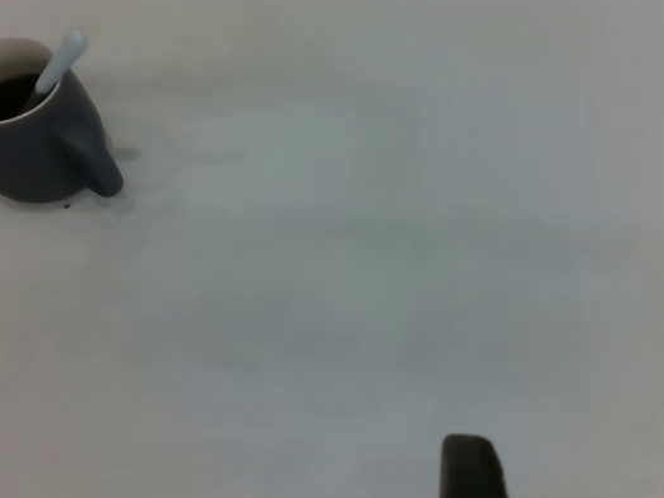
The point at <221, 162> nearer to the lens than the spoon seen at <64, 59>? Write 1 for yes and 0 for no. 0
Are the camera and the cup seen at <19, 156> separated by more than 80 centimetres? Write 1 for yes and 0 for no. 0
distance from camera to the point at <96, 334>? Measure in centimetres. It's 52.4 centimetres away.
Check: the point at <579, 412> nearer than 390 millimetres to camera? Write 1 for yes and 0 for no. 0
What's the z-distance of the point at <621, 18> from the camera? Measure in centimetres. Around 67.3 centimetres.
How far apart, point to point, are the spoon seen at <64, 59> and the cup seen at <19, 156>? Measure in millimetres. roughly 75 millimetres
